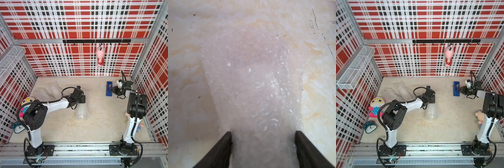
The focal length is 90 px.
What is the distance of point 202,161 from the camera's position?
0.065 metres

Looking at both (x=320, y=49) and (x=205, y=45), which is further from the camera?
(x=320, y=49)

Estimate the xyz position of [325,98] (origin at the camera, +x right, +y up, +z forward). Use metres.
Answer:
(0.149, -0.027, 0.176)

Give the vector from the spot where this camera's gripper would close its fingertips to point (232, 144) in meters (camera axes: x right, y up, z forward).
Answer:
(-0.032, -0.010, 0.008)

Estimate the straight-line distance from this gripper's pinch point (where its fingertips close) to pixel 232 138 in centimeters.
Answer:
3.4

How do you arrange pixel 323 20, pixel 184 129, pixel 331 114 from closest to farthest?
1. pixel 184 129
2. pixel 331 114
3. pixel 323 20

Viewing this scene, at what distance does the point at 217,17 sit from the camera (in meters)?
0.198

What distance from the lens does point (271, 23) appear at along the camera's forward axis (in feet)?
0.679

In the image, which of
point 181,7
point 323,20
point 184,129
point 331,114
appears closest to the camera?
point 184,129

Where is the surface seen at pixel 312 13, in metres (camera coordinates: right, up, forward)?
(0.160, 0.173, 0.228)

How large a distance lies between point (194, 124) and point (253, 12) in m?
0.229

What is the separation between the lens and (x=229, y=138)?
9.7cm

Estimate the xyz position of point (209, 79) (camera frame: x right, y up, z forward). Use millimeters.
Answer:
(-69, 7, 166)

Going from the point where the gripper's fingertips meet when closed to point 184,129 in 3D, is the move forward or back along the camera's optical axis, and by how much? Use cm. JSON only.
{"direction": "forward", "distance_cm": 5.2}

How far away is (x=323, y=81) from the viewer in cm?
18.4

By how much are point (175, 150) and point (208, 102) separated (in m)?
0.069

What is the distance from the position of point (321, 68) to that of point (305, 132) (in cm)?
13.2

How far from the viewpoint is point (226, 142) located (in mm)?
87

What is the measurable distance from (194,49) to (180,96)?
0.076 meters

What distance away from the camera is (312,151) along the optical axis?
2.46 inches

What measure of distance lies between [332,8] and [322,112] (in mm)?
279

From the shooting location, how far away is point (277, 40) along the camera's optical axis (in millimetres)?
197

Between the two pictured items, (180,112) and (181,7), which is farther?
(181,7)

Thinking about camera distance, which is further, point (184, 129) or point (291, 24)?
point (291, 24)

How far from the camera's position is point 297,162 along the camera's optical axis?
8.6 centimetres

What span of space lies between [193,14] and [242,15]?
3.67 inches

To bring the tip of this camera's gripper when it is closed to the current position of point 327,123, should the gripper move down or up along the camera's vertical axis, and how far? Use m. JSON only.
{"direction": "down", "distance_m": 0.021}
